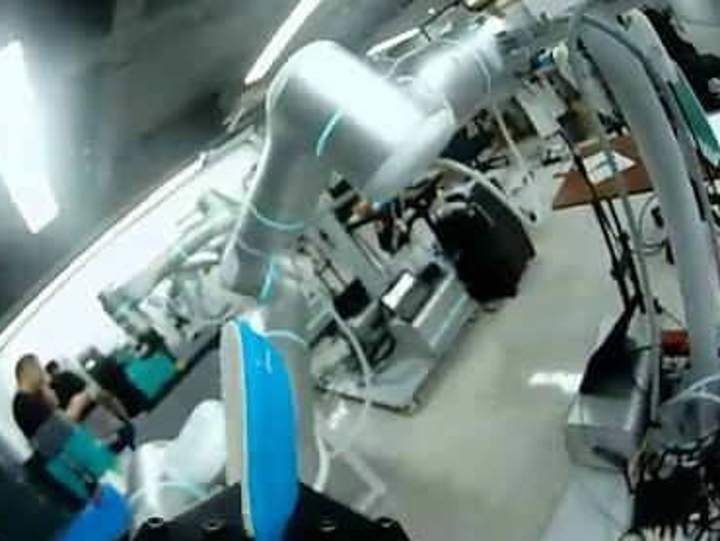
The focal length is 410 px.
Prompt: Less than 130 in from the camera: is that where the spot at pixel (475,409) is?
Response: Yes.

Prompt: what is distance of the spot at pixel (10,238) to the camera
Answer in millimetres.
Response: 3222 mm.

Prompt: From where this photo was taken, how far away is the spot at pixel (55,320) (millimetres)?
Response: 3833 mm.

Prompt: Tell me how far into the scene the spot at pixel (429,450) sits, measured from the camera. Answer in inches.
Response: 63.0 in.

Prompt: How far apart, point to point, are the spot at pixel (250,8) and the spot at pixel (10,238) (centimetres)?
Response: 342.4 cm.

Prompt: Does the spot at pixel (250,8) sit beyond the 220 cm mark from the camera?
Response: Yes.

